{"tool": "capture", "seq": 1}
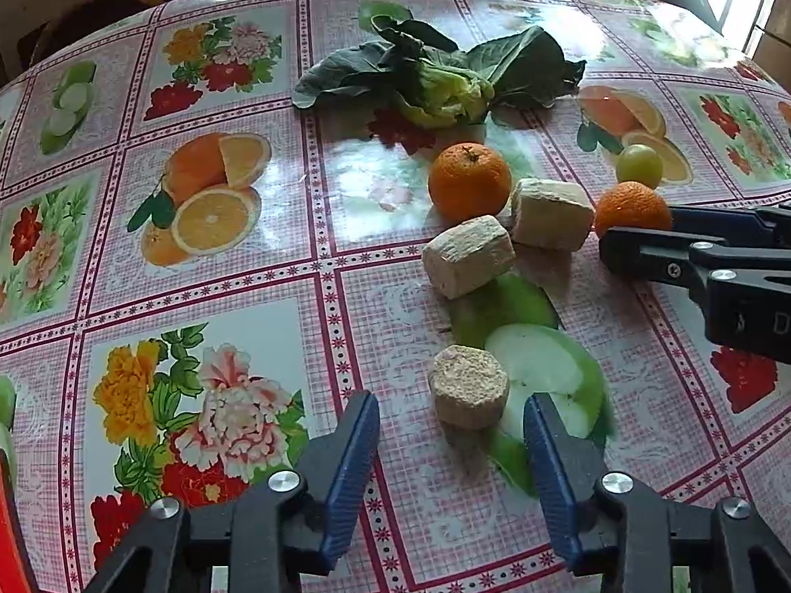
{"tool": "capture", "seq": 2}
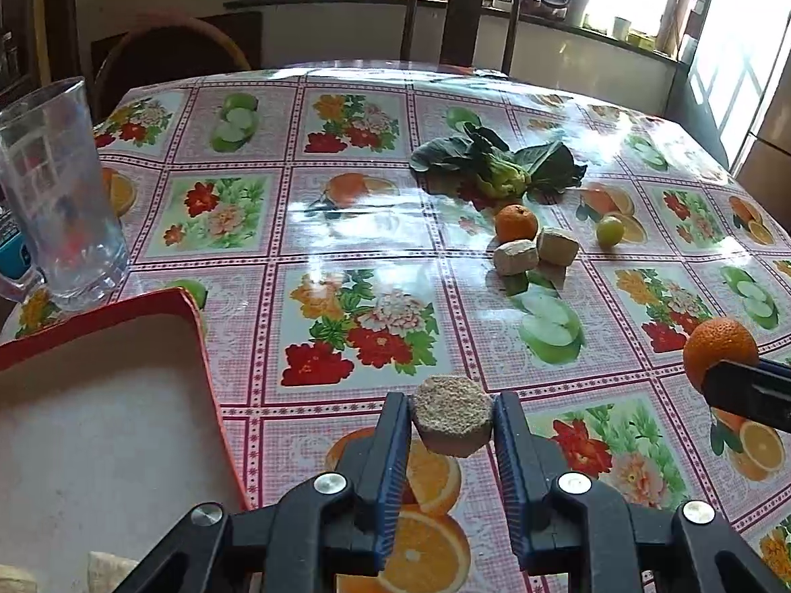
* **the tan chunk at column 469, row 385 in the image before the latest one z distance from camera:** 116 millimetres
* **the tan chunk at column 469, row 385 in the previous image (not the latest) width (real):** 23 millimetres
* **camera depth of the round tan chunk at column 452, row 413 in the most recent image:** 112 millimetres
